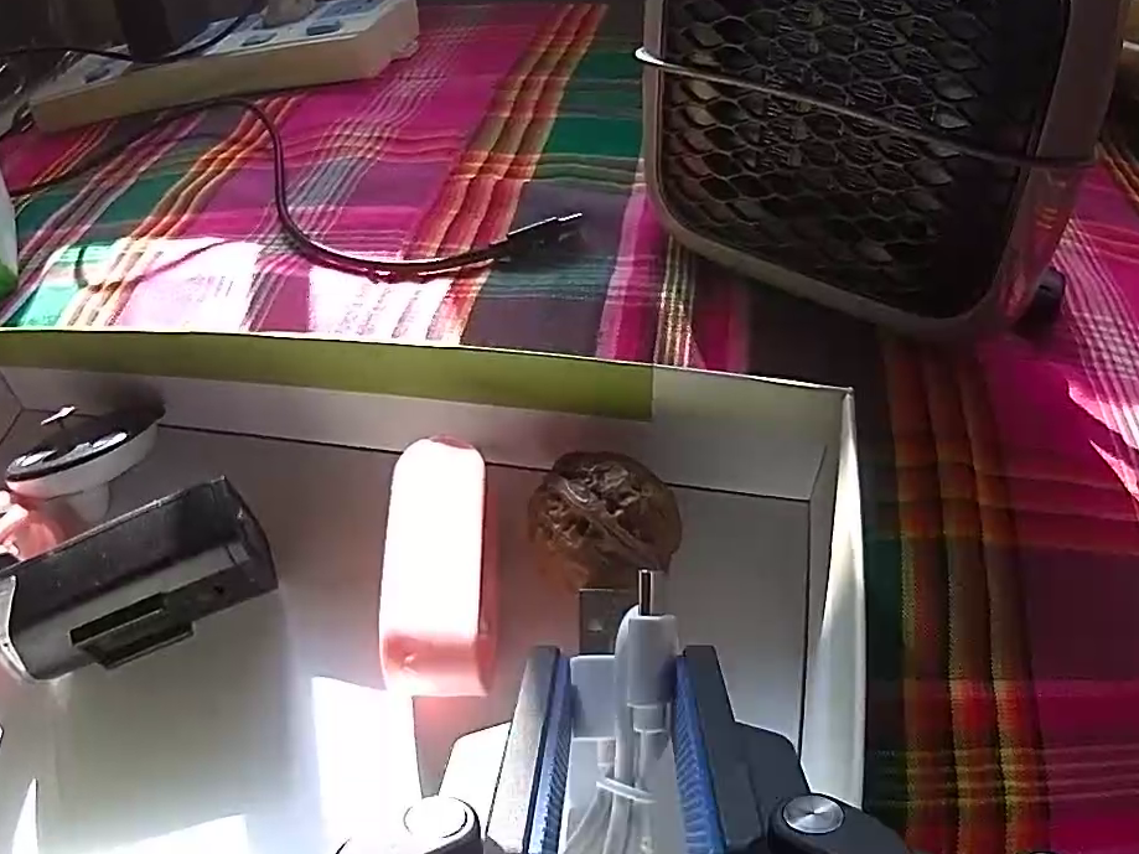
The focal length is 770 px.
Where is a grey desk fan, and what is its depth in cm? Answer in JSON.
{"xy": [879, 57], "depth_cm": 14.3}
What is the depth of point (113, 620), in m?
0.126
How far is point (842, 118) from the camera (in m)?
0.157
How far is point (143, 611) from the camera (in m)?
0.128
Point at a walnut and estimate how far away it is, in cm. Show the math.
Location: (606, 516)
Edge pixels: (554, 461), (651, 570)
Size in the image = √((651 − 554)² + (570 − 461)²) = 146 px
True size ≈ 2.8 cm
Depth = focal length × true size ÷ size in the image = 770 × 2.8 ÷ 146 = 14.8 cm
